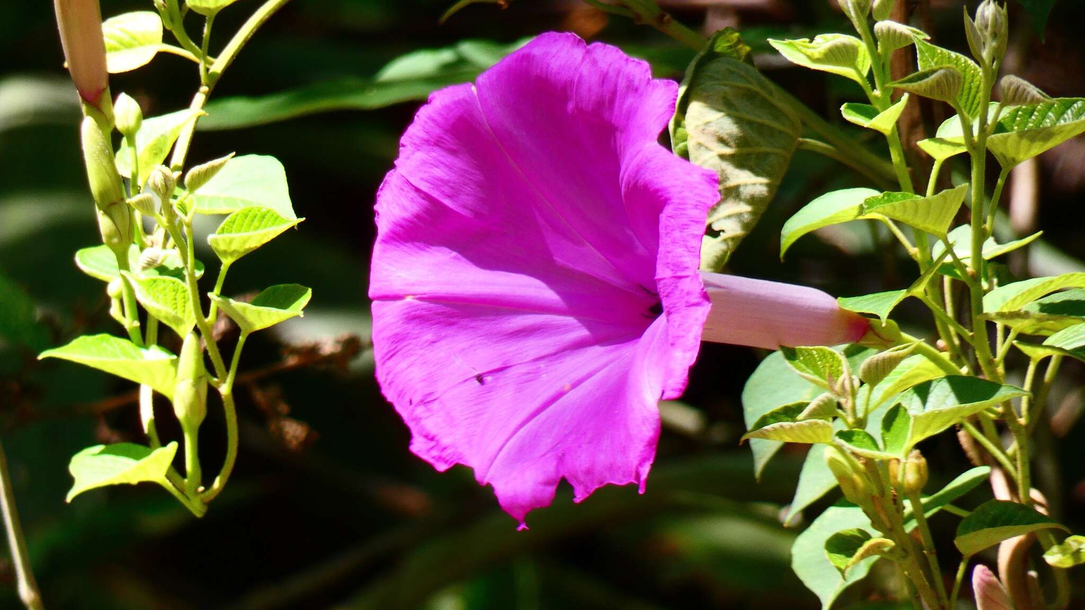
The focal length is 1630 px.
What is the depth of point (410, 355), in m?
0.251
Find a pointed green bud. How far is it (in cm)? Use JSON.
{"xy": [100, 165], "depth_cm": 22.3}
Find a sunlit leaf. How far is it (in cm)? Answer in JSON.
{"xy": [734, 140], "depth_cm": 23.8}
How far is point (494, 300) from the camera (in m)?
0.256
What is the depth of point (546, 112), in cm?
24.1
